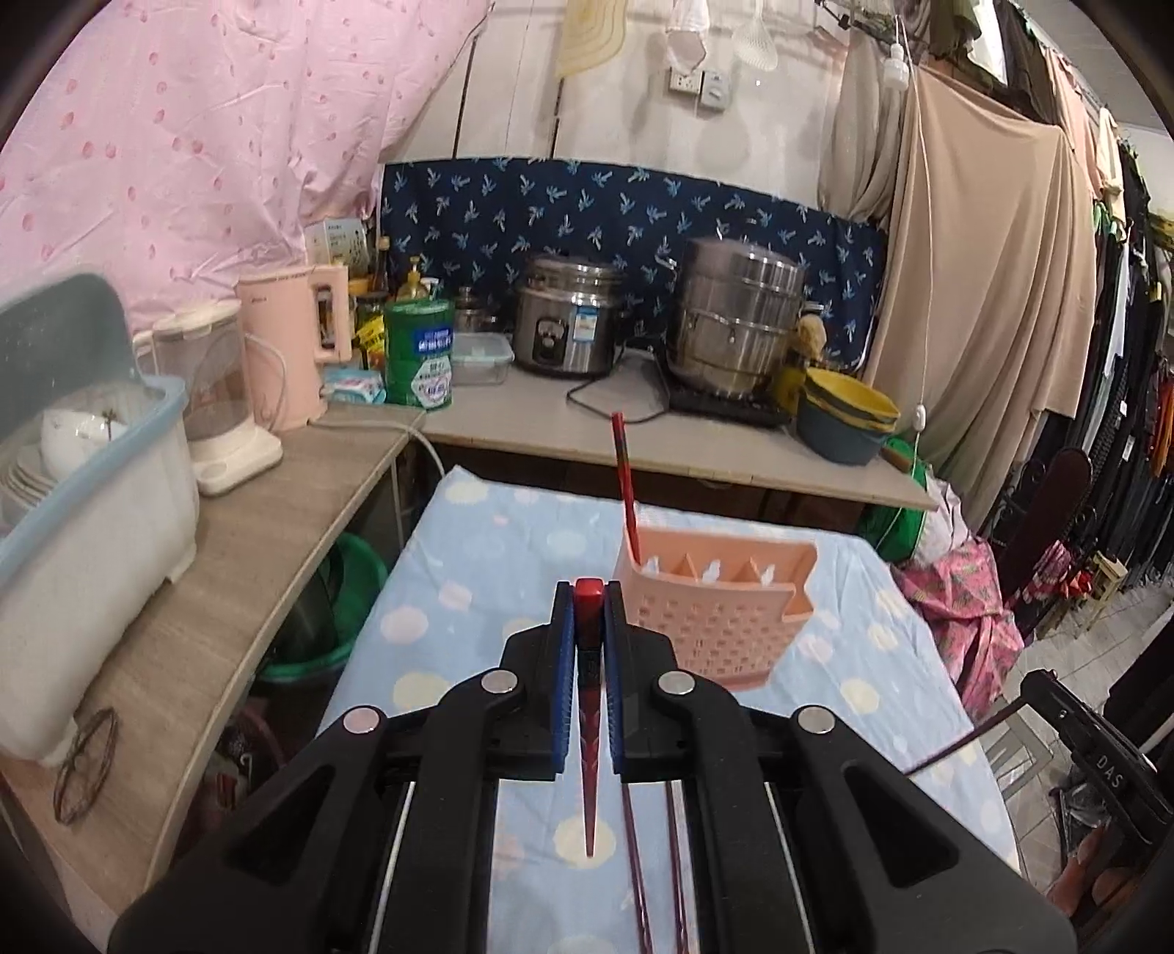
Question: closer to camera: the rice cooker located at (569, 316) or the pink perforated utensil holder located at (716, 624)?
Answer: pink perforated utensil holder

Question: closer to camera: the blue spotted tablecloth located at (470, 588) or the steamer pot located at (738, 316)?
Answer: blue spotted tablecloth

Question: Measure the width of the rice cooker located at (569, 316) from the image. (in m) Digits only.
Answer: 0.224

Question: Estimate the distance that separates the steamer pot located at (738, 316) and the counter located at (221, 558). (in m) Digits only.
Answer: 0.912

